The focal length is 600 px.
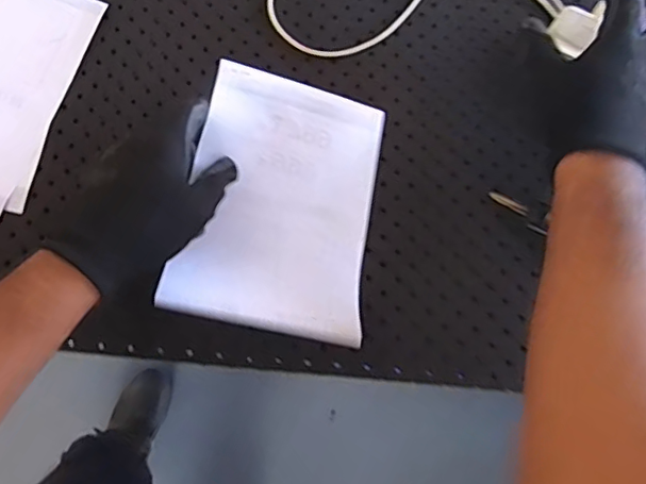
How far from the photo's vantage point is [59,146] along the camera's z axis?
0.464 m

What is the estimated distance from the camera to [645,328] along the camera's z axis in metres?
0.359

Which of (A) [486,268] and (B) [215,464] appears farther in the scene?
(B) [215,464]

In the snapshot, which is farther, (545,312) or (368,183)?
(368,183)

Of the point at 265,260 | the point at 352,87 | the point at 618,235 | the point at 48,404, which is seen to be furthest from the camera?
the point at 48,404

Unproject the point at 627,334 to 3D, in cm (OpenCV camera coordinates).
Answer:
(16.3, 4.8, 36.0)

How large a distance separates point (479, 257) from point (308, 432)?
103.7 cm

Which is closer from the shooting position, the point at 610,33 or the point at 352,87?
the point at 610,33

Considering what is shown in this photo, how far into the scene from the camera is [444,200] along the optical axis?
0.501m

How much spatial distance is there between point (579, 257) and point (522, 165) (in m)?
0.142

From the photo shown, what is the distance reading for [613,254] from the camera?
38.2cm

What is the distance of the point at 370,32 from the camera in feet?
1.759

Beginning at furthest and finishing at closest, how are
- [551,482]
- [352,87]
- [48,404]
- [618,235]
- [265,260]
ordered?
[48,404] > [352,87] > [265,260] > [618,235] > [551,482]

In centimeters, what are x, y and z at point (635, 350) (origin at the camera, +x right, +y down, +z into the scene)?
(16.4, 5.5, 35.4)

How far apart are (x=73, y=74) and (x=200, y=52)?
111 mm

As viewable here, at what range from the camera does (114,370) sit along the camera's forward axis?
137.1 cm

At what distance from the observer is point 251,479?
1398 mm

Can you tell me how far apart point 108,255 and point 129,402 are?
103.5cm

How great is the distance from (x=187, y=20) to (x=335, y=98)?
151mm

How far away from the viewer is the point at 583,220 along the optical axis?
399 mm

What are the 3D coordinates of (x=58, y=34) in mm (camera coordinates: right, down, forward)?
(-230, -180, 481)

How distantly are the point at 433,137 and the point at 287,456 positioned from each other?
1.078 metres

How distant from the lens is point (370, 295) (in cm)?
48.3
